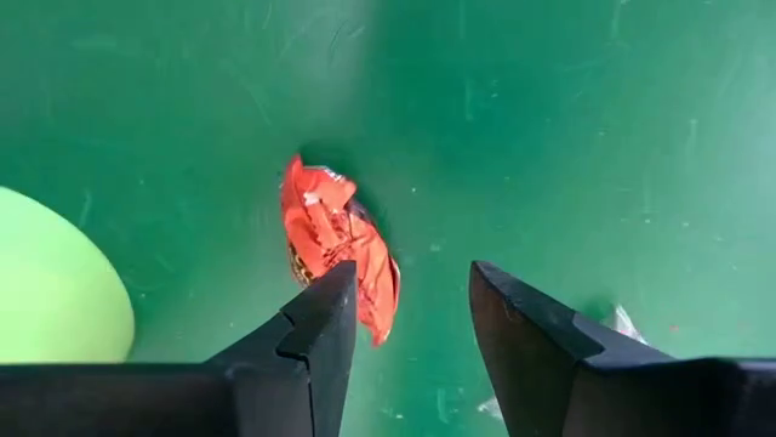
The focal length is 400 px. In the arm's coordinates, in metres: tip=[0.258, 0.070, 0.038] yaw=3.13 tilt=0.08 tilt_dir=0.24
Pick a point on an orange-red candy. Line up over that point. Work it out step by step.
Orange-red candy: at (334, 240)
Going straight down, the gripper lands at: (422, 224)
Gap right in the image ≈ -0.029 m
Gap up in the image ≈ 0.002 m
Image right, in the arm's axes = (cos(yaw), sin(yaw)) = (cos(3.13), sin(3.13)) = (-1.000, 0.012)
Image up, in the arm's axes = (-sin(yaw), cos(yaw)) = (-0.012, -1.000)
Move = gap right × image right + gap up × image up = -0.029 × (-1.000, 0.012) + 0.002 × (-0.012, -1.000) = (0.029, -0.002) m
Goal = tip + move = (0.258, 0.070) + (0.029, -0.002) = (0.287, 0.068) m
Length of the move = √(0.029² + (-0.002)²) = 0.029 m
Lined up to begin with (within 0.02 m)? 0.029 ≥ 0.02, so no
